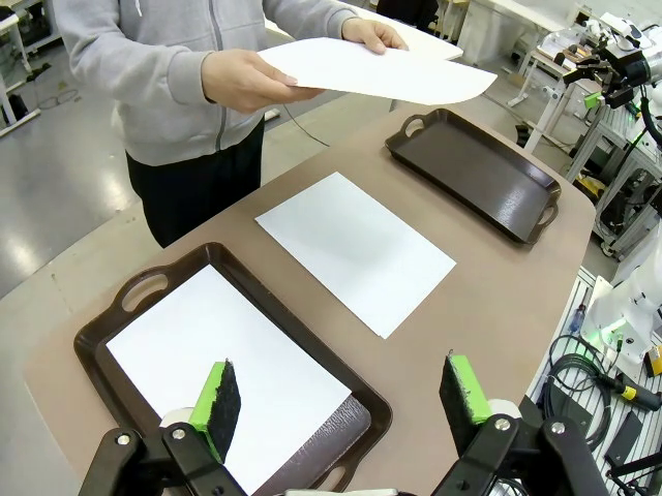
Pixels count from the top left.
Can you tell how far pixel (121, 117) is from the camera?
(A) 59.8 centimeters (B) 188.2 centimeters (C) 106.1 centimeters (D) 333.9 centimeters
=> A
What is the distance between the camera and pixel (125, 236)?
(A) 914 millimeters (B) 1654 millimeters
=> B
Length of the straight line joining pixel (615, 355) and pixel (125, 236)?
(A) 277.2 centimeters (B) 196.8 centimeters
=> B
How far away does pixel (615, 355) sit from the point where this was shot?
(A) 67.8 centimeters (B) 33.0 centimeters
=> A
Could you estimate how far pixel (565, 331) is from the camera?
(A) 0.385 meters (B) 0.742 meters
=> B
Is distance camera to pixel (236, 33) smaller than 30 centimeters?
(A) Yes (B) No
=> B
